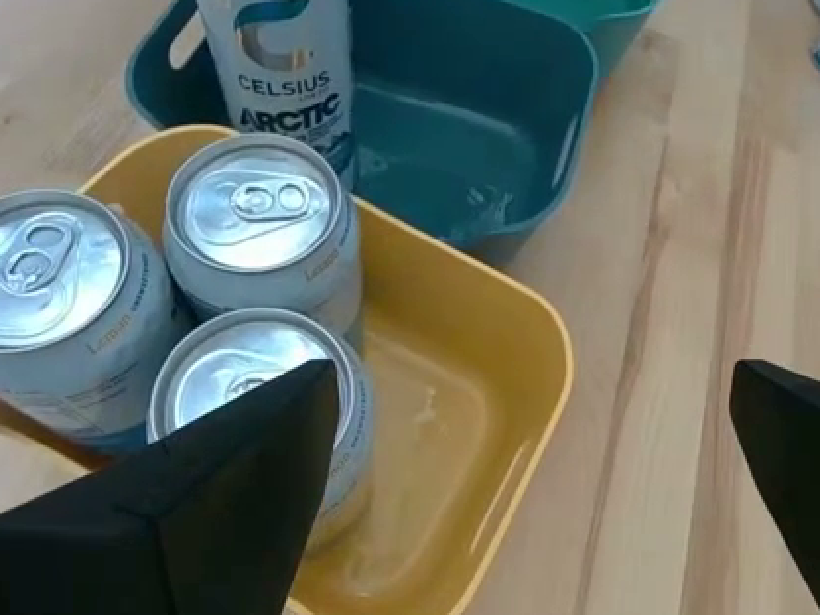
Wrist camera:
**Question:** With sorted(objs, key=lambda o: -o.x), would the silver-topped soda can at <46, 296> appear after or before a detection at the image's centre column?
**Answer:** after

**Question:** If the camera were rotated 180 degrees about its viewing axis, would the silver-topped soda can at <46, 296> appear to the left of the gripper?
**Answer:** no

